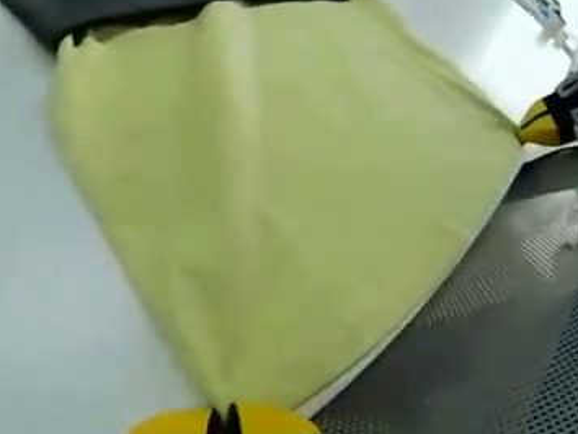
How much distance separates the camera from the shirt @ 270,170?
That's 17.0 centimetres.
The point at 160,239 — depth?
Approximately 13.6 centimetres.
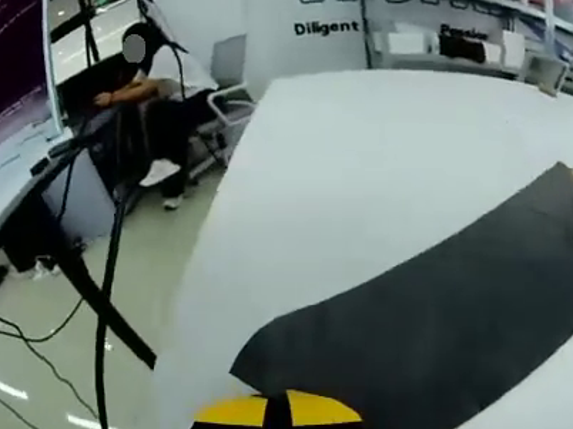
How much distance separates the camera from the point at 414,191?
That's 28.4 centimetres.
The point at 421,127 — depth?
Approximately 42.8 centimetres.
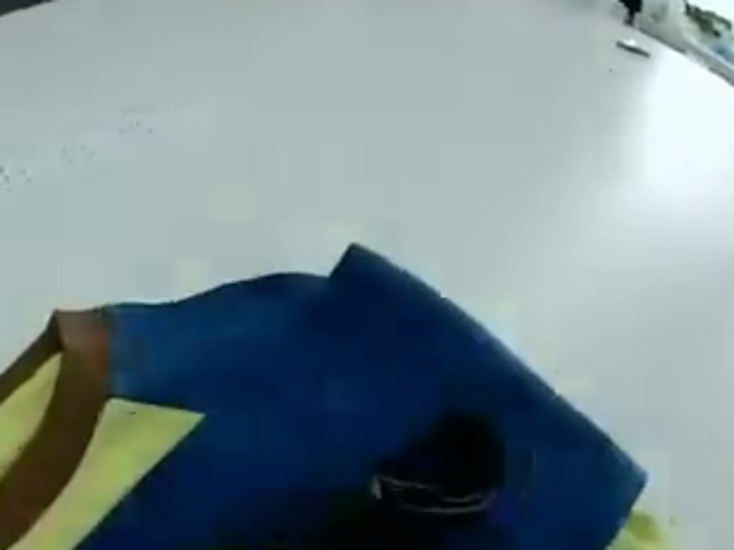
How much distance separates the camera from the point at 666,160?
That's 43.1 centimetres.
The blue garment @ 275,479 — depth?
Approximately 13.7 centimetres.
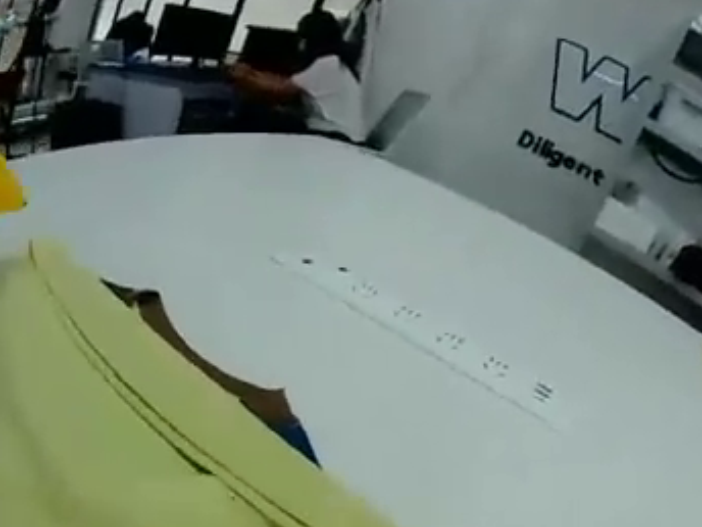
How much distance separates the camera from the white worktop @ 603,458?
That's 24.0 centimetres.
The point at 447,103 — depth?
Approximately 242.7 centimetres.
